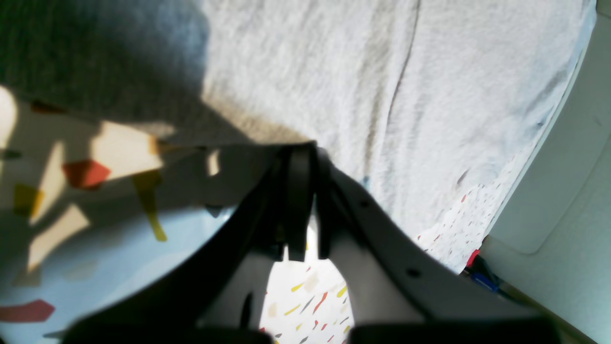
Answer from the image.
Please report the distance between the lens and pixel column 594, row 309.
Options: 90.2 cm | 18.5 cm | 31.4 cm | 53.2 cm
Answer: 53.2 cm
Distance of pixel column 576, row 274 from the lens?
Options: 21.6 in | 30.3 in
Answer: 21.6 in
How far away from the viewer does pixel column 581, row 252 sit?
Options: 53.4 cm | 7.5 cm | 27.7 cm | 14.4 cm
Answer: 53.4 cm
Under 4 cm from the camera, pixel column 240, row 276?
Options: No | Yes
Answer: No
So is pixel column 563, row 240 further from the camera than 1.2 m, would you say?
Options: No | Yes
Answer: No
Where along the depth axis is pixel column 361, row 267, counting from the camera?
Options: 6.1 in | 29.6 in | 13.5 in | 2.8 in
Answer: 2.8 in
